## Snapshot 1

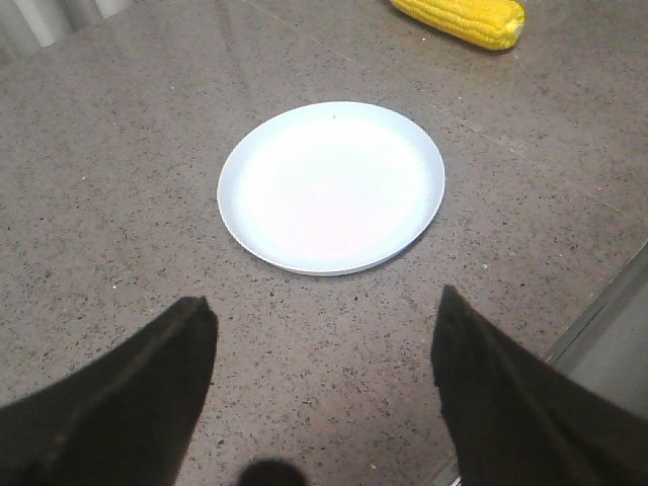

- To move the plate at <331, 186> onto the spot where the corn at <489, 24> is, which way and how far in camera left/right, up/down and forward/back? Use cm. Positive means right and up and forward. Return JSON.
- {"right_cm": 15.3, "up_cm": 16.1, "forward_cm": 6.6}
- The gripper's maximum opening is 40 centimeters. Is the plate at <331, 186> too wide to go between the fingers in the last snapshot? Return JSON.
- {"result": false}
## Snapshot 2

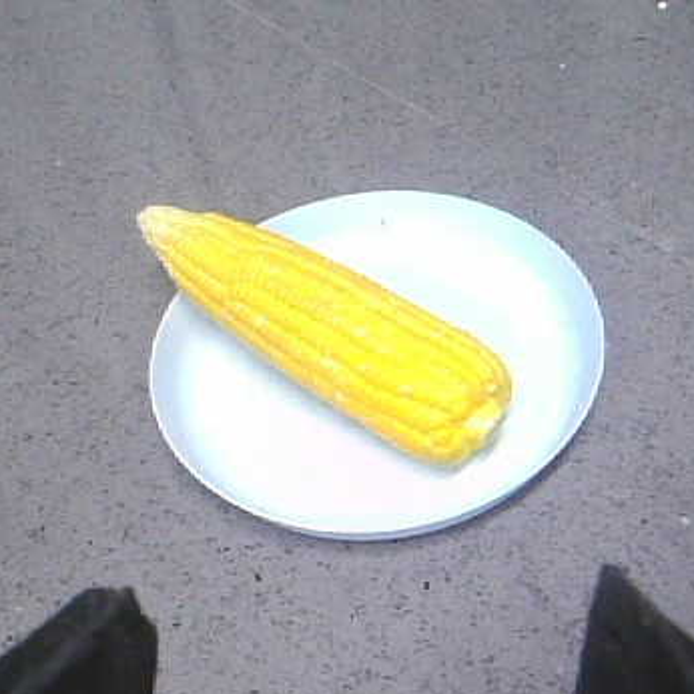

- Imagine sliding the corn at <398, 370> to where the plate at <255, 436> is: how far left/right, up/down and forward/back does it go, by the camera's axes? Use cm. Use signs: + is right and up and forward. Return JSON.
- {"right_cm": -5.6, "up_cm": -2.4, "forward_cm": 3.7}
